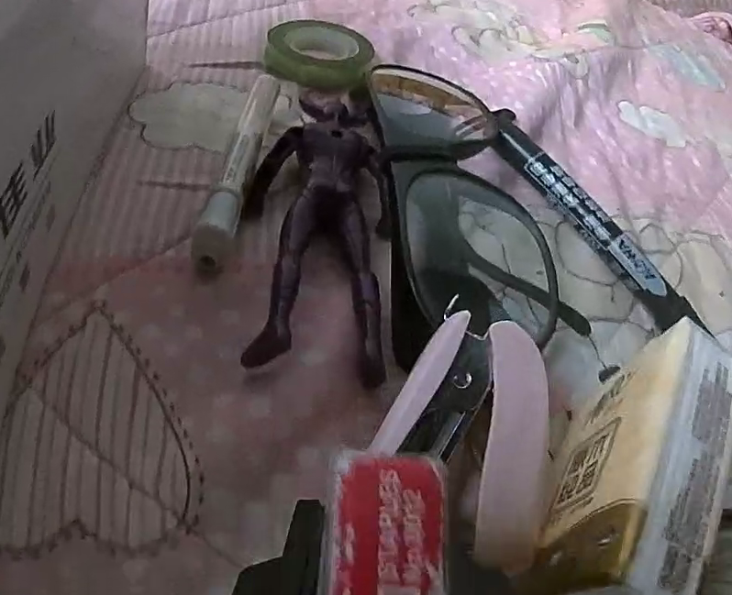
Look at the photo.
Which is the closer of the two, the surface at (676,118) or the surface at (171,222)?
the surface at (171,222)
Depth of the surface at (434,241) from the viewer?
around 16.4 centimetres
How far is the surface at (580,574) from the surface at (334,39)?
around 23.7 centimetres
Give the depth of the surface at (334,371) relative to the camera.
around 15.1 centimetres
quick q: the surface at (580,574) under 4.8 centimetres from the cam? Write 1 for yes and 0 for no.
0
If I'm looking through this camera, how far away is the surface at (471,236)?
around 17.1 centimetres
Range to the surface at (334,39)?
around 24.5 centimetres
